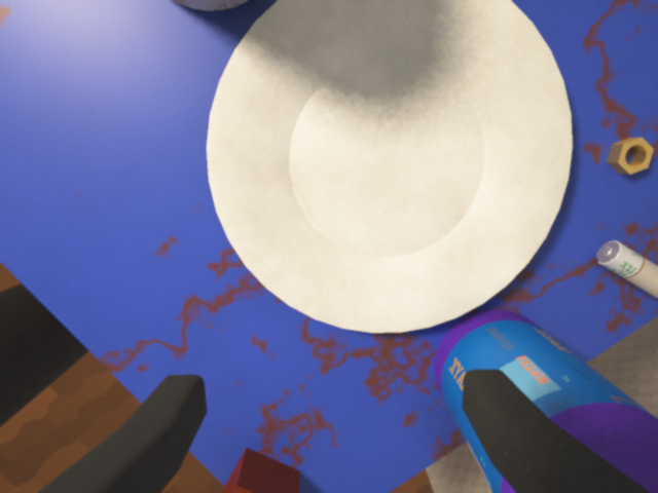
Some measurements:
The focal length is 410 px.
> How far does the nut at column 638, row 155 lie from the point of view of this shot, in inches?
around 8.2in
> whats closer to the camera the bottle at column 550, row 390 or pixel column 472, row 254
the bottle at column 550, row 390
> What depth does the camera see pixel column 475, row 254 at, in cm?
around 21.1cm
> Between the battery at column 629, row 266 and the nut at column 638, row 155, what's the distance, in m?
around 0.057m
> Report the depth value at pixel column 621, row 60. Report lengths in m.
around 0.202m
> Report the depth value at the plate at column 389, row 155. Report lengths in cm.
around 20.6cm
